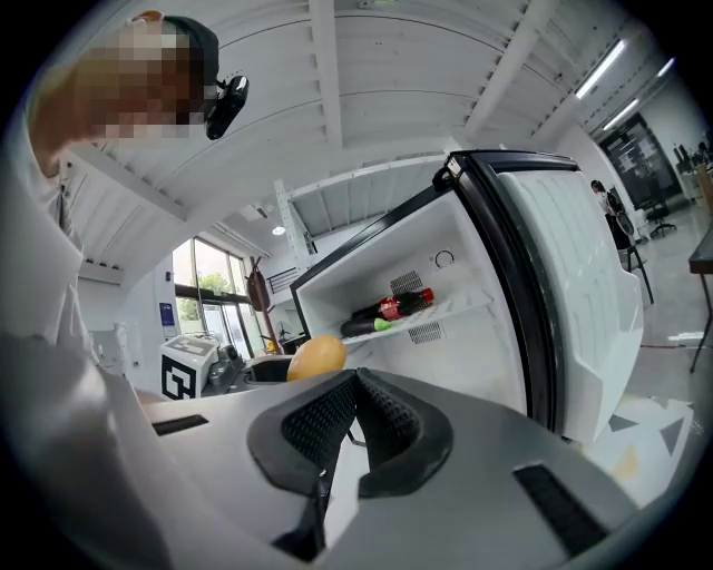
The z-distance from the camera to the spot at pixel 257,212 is 4093 mm.
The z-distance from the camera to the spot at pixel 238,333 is 4238 mm.
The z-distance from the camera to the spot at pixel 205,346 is 165 mm.
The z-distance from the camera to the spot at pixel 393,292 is 474 mm.
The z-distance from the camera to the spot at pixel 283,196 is 827 mm.
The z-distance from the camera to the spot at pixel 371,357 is 495 mm.
